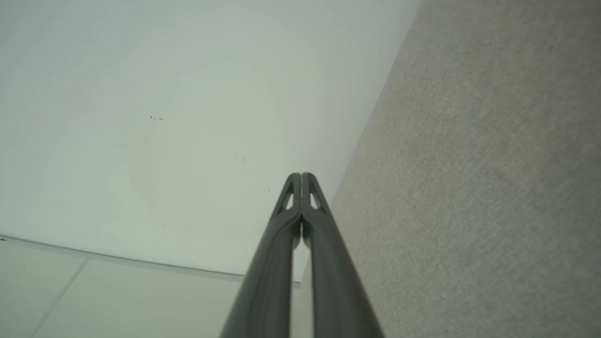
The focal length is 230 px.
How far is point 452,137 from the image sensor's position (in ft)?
0.640

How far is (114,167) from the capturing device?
2.462 ft

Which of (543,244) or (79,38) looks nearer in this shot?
(543,244)

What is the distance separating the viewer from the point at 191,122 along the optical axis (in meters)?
0.642

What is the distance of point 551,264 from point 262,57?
22.20 inches

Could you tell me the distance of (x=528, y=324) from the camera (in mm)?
118

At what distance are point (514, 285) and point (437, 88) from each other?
0.177 m

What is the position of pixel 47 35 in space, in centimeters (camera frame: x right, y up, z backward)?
(-60.2, 30.9, -51.2)

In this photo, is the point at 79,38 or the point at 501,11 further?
the point at 79,38

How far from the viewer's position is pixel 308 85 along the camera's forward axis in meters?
0.564

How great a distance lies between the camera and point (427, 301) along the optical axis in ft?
0.623

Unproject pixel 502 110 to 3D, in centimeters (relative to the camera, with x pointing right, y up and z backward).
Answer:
(14.2, 3.7, -15.4)

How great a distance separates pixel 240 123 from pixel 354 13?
0.379m

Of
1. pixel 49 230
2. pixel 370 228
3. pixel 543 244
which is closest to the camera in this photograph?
pixel 543 244

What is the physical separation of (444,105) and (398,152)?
78 mm

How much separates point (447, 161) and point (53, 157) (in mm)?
1096

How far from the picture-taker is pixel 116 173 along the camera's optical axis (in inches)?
30.11

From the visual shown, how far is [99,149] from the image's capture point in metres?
0.711

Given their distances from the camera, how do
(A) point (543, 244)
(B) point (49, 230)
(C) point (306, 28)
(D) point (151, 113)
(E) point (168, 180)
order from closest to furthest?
(A) point (543, 244)
(C) point (306, 28)
(D) point (151, 113)
(E) point (168, 180)
(B) point (49, 230)

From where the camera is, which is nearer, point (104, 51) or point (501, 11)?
point (501, 11)

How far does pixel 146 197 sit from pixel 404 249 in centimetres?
89.0

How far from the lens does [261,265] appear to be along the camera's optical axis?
0.211 ft

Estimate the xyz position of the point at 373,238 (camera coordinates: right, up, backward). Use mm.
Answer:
(98, -97, -300)
